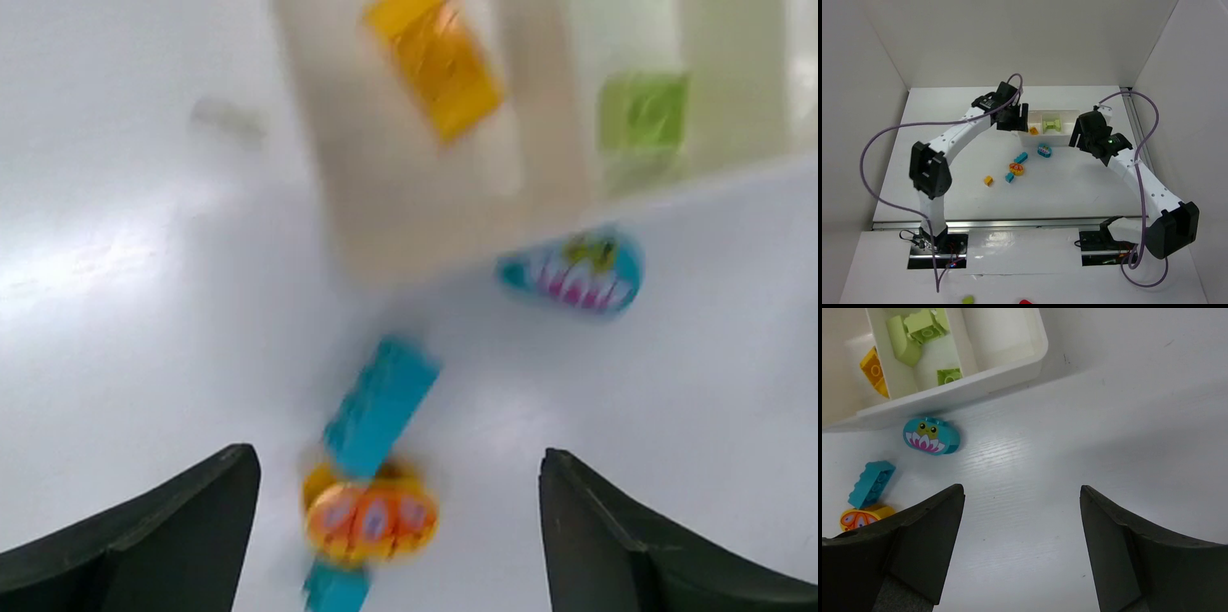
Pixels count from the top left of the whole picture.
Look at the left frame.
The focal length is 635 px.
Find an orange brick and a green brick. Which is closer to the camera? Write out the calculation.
Orange brick: pixel (435, 64), depth ≈ 24.7 cm
Green brick: pixel (643, 116), depth ≈ 27.6 cm
Comparison: 24.7 < 27.6
Closer: orange brick
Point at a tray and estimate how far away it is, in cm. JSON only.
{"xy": [414, 209], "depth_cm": 28.4}
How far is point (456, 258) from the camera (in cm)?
29.7
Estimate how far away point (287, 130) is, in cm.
26.3
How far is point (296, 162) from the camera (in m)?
0.268
